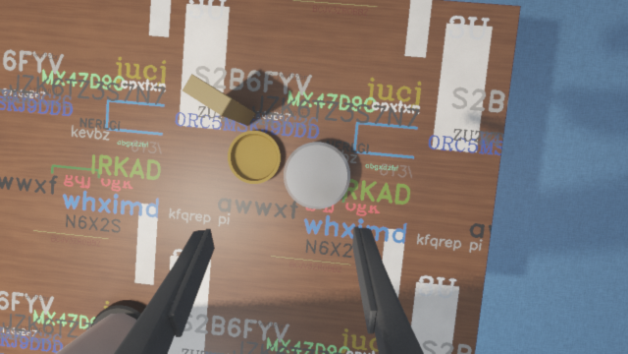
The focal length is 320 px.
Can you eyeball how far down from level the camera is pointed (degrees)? 86 deg
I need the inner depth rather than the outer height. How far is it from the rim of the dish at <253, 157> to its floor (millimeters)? 10 millimetres
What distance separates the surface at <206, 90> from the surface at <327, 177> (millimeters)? 171 millimetres
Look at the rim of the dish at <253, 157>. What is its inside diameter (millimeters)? 63 millimetres
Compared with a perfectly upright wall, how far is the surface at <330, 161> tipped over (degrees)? 90 deg
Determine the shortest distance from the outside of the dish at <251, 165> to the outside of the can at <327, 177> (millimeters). 10 millimetres
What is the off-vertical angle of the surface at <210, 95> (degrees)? 90 deg
